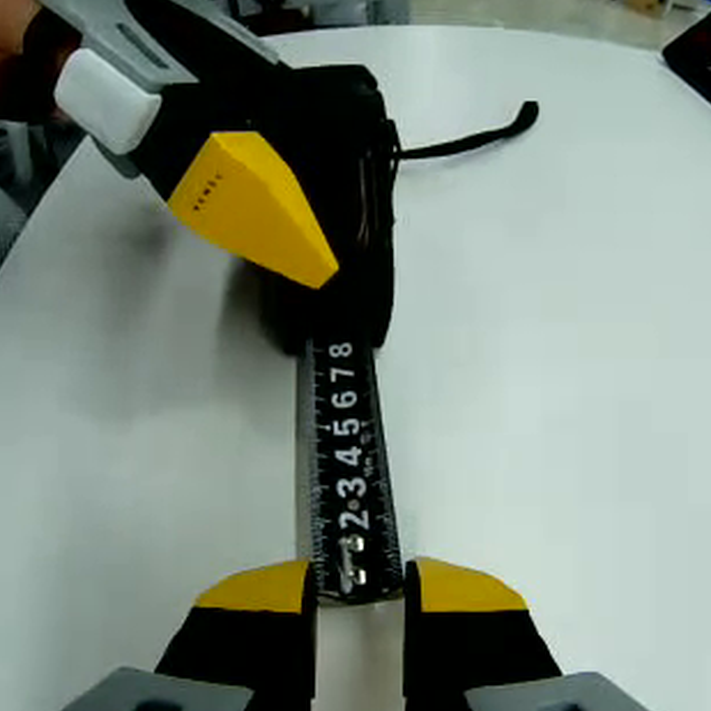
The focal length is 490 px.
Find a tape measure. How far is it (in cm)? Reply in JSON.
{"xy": [353, 551], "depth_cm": 11.3}
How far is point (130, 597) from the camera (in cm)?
12.4
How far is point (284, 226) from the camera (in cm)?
13.3
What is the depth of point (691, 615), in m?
0.111
